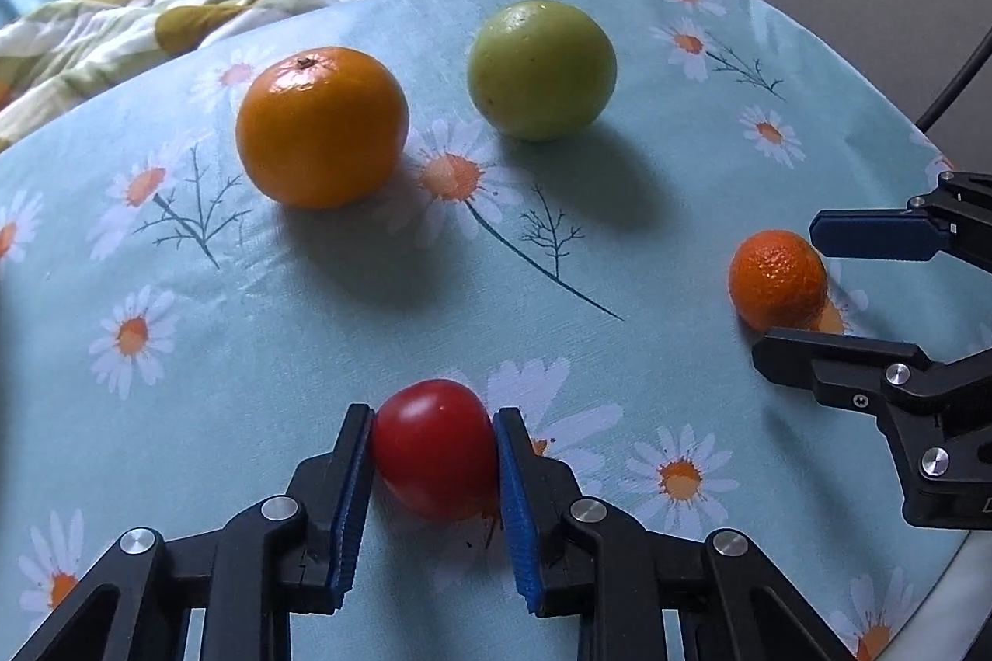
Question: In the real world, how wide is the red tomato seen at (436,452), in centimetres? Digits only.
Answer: 2.8

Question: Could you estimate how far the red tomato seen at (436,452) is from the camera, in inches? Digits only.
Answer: 4.0

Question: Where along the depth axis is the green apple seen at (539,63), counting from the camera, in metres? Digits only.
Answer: 0.142

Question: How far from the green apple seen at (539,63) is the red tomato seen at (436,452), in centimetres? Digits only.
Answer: 12.3

